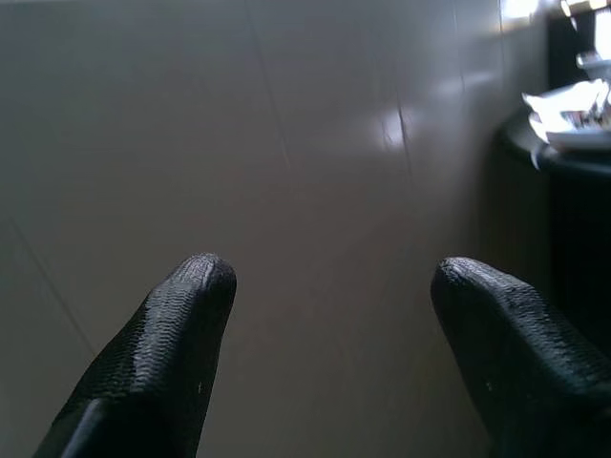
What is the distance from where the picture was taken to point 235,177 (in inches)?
11.67

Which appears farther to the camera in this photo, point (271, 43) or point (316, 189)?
point (316, 189)

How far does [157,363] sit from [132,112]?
217 mm

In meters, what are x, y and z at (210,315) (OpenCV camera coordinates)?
(-0.020, 0.018, 0.081)

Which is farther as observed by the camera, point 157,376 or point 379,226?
point 379,226

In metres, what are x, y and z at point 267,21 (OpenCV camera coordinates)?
(-0.032, -0.162, 0.300)

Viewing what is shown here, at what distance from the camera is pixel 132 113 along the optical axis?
23.7 cm

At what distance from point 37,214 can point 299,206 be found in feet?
0.645

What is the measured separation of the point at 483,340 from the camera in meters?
0.077

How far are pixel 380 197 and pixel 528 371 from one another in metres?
0.390

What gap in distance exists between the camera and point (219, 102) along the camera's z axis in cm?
27.9

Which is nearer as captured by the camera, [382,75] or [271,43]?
[271,43]

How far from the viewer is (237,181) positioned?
298 mm

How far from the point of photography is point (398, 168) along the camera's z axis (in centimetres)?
47.1

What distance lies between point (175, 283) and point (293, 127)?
10.69 inches

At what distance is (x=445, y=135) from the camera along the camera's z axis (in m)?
0.548

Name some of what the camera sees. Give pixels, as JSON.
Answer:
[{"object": "dark table", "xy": [549, 154]}]

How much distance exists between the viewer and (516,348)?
0.067 m
